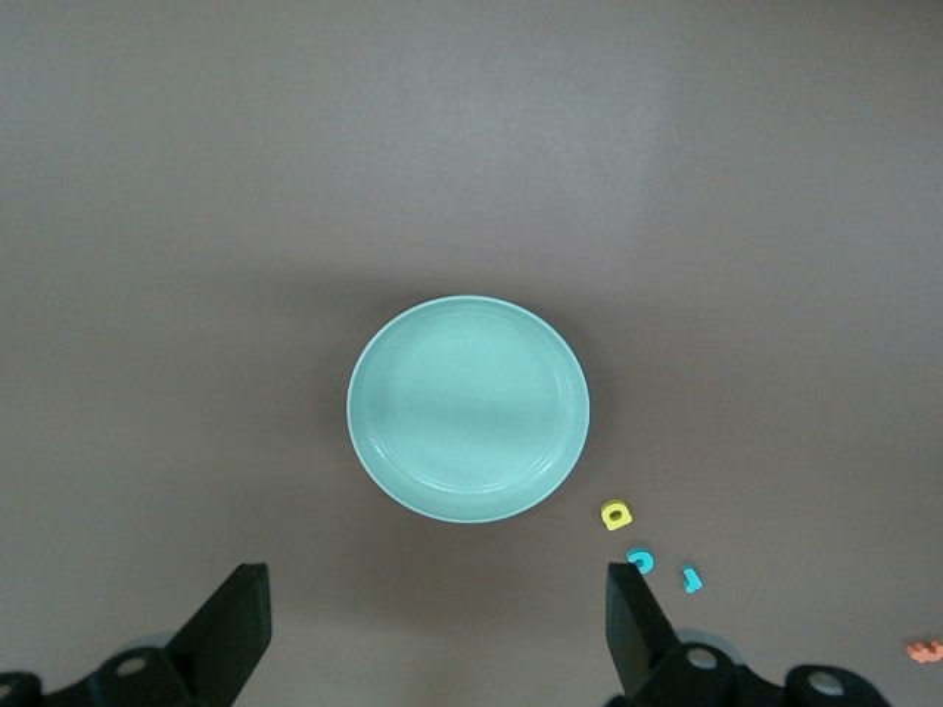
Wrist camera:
### from the fingertips, is the green plate at (466, 411) under 0.21 m away
Yes or no?
No

